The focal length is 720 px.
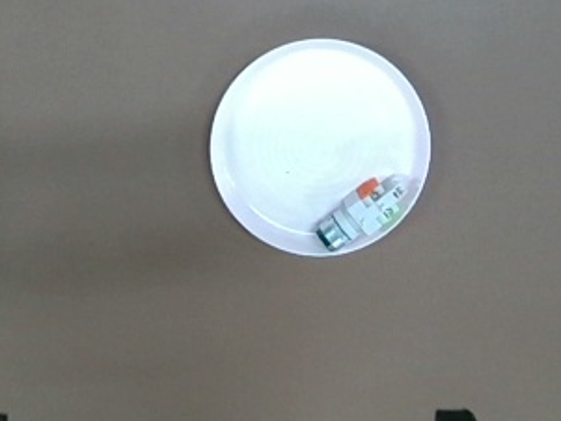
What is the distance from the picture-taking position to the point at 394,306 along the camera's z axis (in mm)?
655

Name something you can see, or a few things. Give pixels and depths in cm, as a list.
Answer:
- white plate (295, 133): 61.2 cm

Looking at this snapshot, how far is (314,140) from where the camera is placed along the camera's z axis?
61.3 centimetres

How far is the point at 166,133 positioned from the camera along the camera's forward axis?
618mm

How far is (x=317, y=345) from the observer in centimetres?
66.4

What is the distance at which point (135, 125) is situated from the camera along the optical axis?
2.021 feet

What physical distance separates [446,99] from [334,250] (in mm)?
160

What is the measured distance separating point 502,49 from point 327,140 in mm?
166

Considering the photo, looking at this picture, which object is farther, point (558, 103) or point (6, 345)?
point (6, 345)

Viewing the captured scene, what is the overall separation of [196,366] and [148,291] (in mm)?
83

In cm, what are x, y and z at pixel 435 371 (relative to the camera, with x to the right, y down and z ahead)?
(14.1, 14.6, 67.0)

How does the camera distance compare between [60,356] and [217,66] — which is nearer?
[217,66]

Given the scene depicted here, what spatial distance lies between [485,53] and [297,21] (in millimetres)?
161

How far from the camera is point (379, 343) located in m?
0.664

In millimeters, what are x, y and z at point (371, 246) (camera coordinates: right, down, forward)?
(80, 31, 641)

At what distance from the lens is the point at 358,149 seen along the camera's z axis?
24.22 inches

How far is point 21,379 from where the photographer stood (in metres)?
0.673
